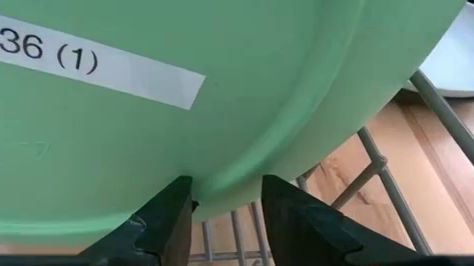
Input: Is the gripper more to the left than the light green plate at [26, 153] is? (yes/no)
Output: No.
